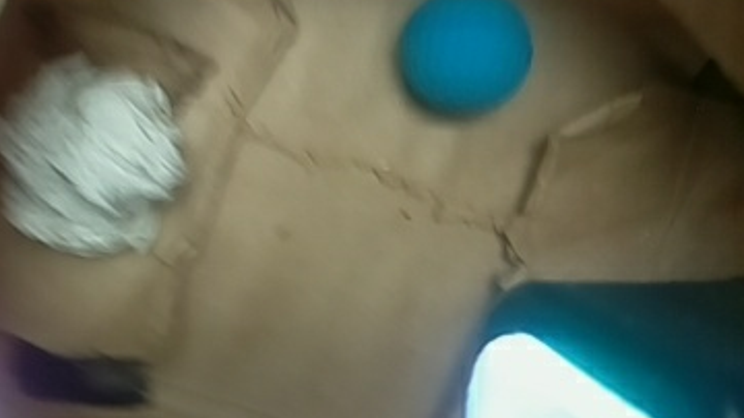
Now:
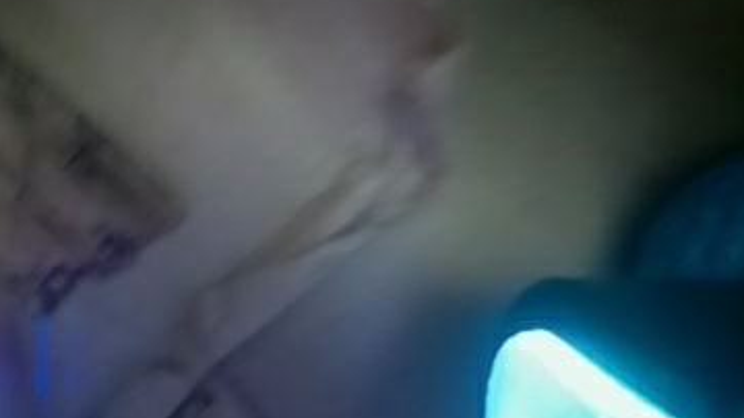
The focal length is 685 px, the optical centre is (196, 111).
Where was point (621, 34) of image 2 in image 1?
out of view
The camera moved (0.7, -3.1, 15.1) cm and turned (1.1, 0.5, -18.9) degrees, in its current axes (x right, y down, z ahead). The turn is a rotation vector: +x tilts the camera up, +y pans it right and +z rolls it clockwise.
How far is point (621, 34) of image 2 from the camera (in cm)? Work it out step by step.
Match in image 1: out of view, so can't triangulate
Depth ≈ 8.7 cm
